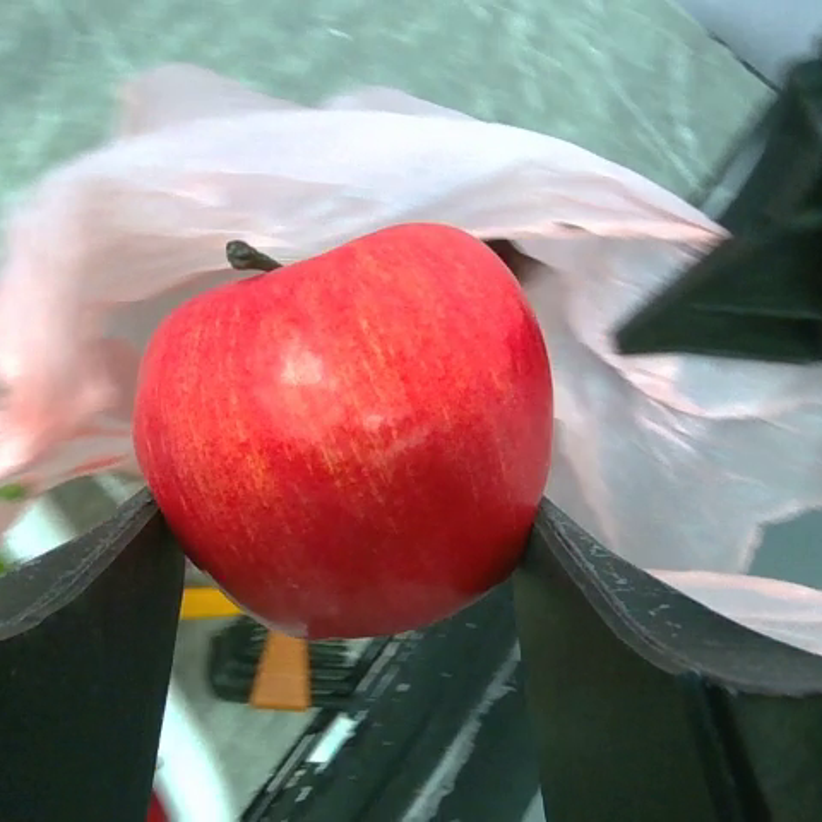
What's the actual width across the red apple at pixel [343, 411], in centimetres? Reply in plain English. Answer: About 6.7 cm across.
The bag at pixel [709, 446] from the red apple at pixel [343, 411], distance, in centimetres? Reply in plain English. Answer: It comes to 26.7 cm.
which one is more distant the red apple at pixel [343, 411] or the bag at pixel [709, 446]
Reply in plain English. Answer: That's the bag.
